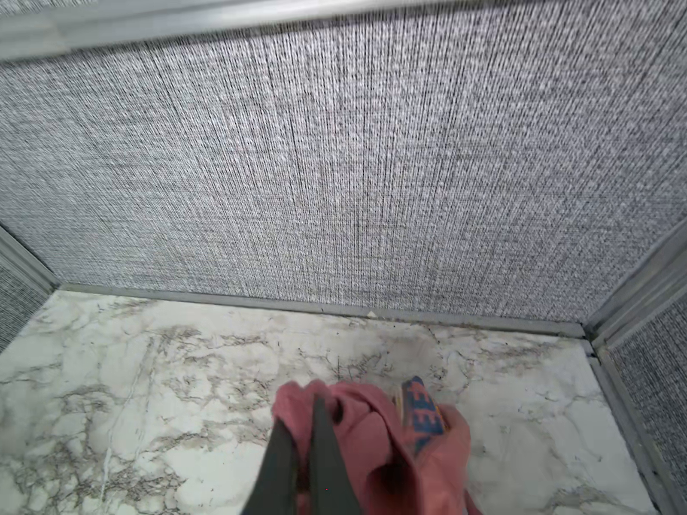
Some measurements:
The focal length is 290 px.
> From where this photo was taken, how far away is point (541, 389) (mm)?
483 mm
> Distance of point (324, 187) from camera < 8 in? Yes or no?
no
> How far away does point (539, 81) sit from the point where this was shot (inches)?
12.4 in
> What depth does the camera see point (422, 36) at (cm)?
28.8 cm
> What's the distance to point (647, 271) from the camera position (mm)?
469 mm
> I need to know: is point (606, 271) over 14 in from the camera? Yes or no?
yes
